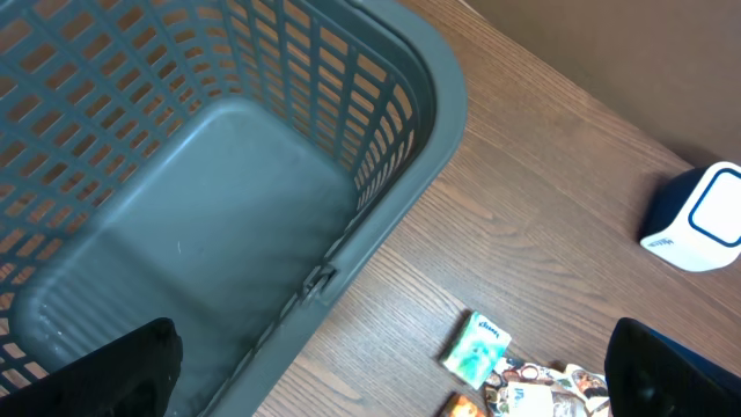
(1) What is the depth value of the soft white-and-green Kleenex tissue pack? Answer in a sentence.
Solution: From the viewpoint of this photo, the soft white-and-green Kleenex tissue pack is 17.5 in away.
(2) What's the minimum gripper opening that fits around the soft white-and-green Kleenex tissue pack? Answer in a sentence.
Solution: Edge to edge, the soft white-and-green Kleenex tissue pack spans 2.1 in.
